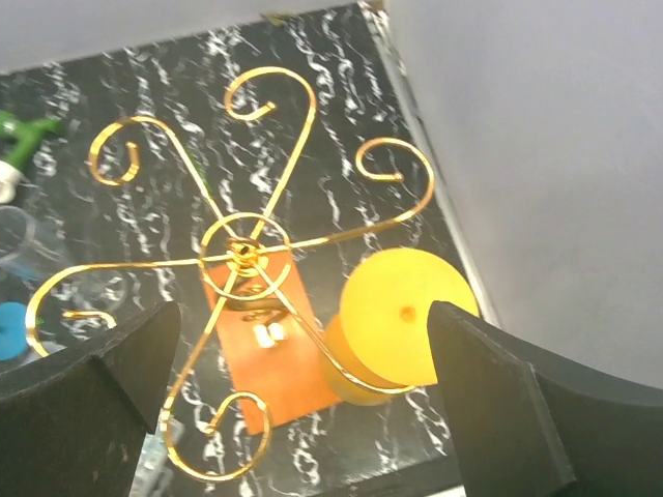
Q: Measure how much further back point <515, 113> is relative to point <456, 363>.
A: approximately 0.348 m
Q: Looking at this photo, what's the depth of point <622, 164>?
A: approximately 0.352 m
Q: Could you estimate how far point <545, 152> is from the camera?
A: approximately 0.438 m
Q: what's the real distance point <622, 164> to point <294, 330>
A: approximately 0.379 m
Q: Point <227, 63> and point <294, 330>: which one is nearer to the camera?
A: point <294, 330>
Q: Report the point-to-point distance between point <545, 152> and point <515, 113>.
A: approximately 0.059 m
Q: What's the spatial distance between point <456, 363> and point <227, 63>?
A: approximately 0.699 m
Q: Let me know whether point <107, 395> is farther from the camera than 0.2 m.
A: no
